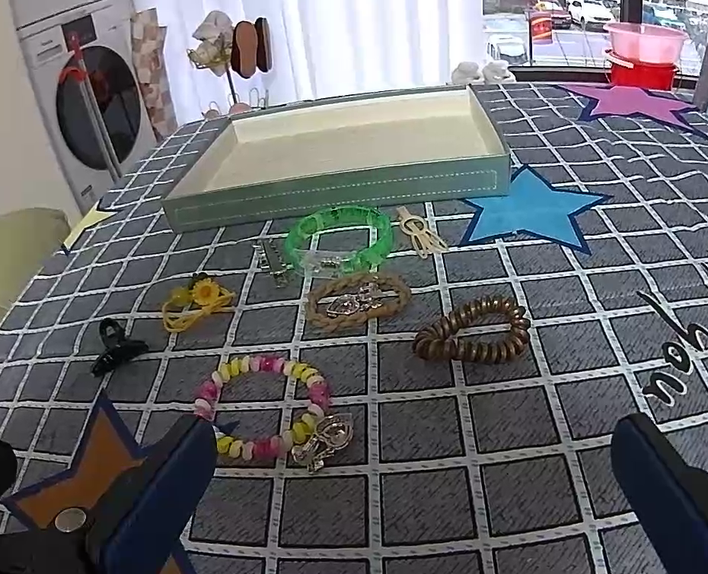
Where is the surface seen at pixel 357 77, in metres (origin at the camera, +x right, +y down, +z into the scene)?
(-0.003, -0.918, 1.918)

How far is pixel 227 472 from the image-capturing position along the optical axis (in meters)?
0.202

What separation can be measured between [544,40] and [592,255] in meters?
2.052

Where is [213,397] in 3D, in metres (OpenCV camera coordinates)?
(-0.075, 0.058, 0.236)

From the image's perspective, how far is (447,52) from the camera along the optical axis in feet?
5.887

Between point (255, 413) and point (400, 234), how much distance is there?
6.51 inches

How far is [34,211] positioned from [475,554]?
84.1cm

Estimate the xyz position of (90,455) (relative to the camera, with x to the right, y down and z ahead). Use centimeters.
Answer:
(-14.9, 9.2, 21.9)

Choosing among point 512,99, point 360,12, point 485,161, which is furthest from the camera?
point 360,12

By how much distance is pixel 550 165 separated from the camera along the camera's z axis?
379 millimetres

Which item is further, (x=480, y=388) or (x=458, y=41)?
(x=458, y=41)

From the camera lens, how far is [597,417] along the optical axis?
0.187 metres

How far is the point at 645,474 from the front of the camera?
78 millimetres

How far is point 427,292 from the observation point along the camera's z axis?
275mm

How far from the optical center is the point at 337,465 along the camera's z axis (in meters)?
0.196

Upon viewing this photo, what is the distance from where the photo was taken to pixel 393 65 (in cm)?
186.4

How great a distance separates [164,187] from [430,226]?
31.8 cm

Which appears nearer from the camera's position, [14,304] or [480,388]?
[480,388]

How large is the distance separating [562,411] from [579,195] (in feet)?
0.690

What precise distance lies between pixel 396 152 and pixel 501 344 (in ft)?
0.866

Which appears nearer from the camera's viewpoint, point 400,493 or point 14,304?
point 400,493

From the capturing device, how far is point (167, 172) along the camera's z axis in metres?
0.521

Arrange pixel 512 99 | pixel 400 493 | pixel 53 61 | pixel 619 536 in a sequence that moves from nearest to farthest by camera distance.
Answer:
1. pixel 619 536
2. pixel 400 493
3. pixel 512 99
4. pixel 53 61
